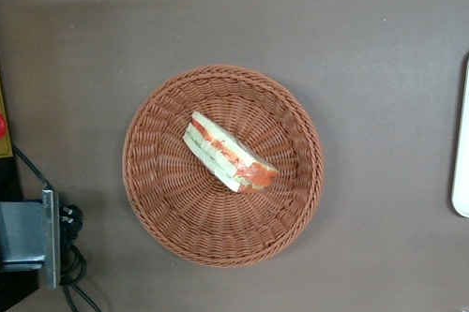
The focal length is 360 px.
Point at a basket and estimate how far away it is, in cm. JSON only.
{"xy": [214, 226], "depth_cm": 58.7}
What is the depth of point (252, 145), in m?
0.566
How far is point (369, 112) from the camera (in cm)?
56.2
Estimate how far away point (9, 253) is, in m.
0.544
